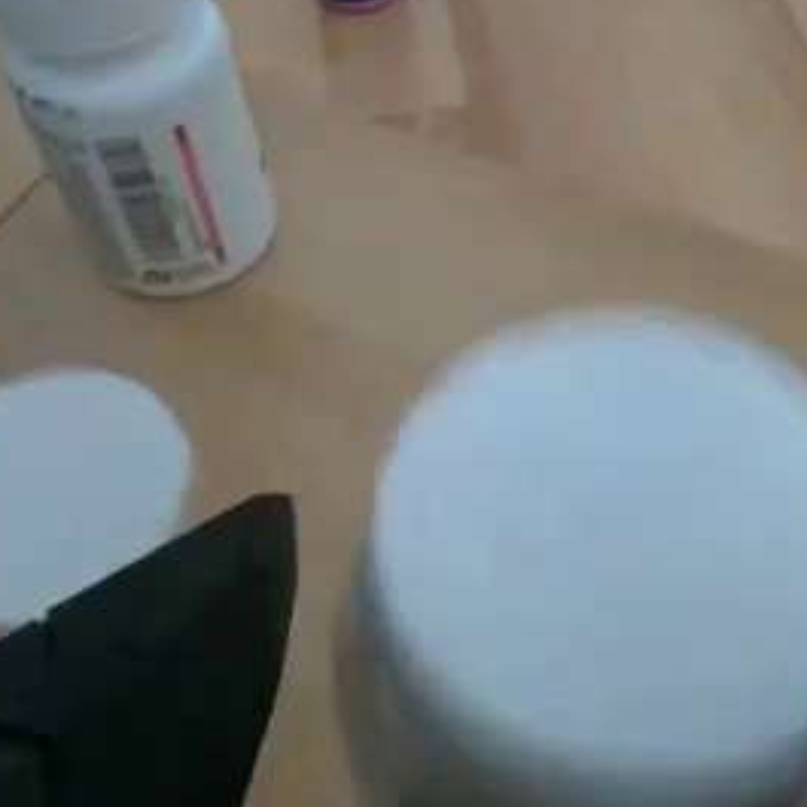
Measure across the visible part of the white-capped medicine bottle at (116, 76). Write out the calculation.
Real size ≈ 4.7 cm
Edges: (22, 111), (228, 36)
Size in the image = √((228 - 22)² + (111 - 36)²) = 219 px
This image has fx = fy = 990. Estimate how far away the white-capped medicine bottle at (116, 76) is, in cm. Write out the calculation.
Distance = focal length · real size / size in the image = 990 · 4.7 / 219 = 21.2 cm
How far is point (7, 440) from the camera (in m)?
0.152
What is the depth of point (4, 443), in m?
0.151
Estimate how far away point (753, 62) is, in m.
0.385
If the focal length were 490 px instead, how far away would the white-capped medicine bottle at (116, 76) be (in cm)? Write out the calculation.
Distance = focal length · real size / size in the image = 490 · 4.7 / 219 = 10.5 cm
